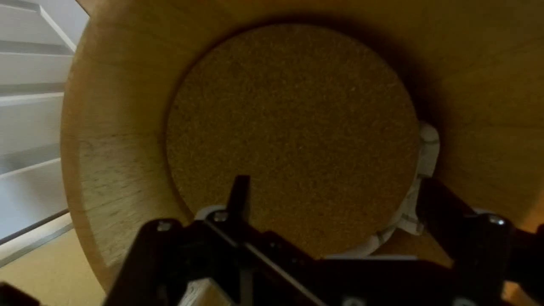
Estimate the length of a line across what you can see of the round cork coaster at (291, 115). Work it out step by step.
Physical span ≈ 18.3 cm
Opposite edges: (178, 90), (413, 176)
Span in pixels = sqrt((413 - 178)^2 + (176 - 90)^2) = 250 px
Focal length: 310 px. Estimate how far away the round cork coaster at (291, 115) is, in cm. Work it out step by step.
Depth = focal length * physical span / span in pixels = 310 * 18.3 / 250 = 22.7 cm
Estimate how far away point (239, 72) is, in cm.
22.3
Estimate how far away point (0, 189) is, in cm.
58.3
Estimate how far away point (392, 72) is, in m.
0.21
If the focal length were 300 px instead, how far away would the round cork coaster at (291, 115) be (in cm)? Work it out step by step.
Depth = focal length * physical span / span in pixels = 300 * 18.3 / 250 = 22.0 cm
